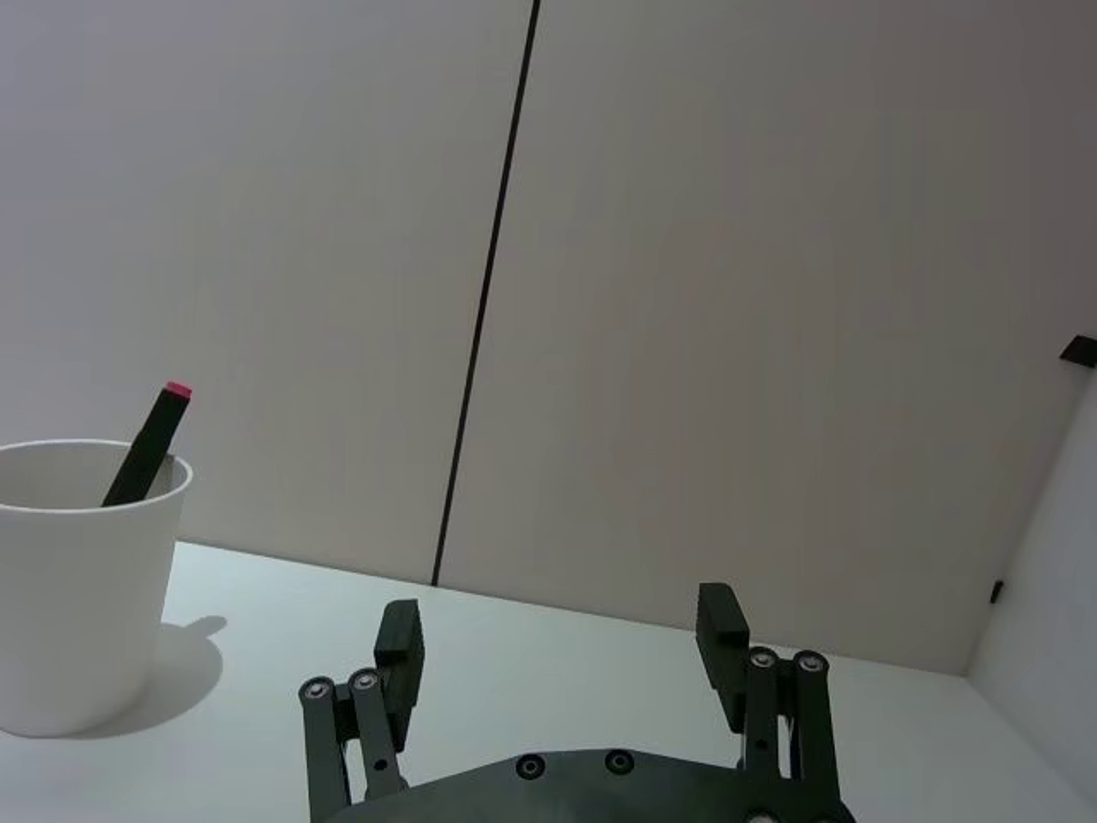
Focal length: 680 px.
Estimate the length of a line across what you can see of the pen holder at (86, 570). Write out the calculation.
Real span ≈ 13.4 cm
Opposite edges: (95, 441), (95, 724)
Span in the image = 724 − 441 = 283 px
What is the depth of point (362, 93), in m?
0.398
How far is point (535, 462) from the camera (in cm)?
47.9
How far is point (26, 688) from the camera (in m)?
0.294
